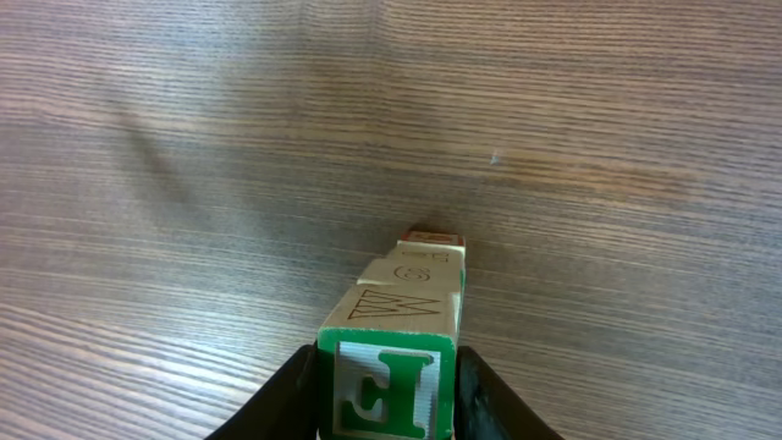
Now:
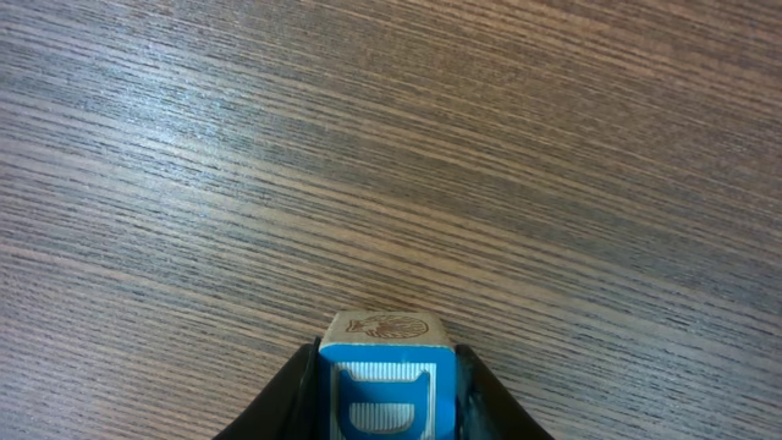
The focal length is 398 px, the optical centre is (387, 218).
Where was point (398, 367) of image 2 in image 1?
moved
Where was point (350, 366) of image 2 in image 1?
moved
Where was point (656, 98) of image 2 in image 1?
out of view
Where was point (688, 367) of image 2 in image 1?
out of view
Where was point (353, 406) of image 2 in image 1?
moved
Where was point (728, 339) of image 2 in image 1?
out of view
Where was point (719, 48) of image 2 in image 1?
out of view
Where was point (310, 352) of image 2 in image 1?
on the gripper
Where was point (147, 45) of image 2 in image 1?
out of view
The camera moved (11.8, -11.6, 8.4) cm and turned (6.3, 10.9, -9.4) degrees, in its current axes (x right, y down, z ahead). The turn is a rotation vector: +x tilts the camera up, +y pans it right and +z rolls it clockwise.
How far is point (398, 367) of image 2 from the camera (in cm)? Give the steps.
Match in image 1: it moved, so can't triangulate
Depth by eye ~ 8.2 cm
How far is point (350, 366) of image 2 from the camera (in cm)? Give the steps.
Match in image 1: it moved, so can't triangulate
Depth by eye ~ 8.2 cm
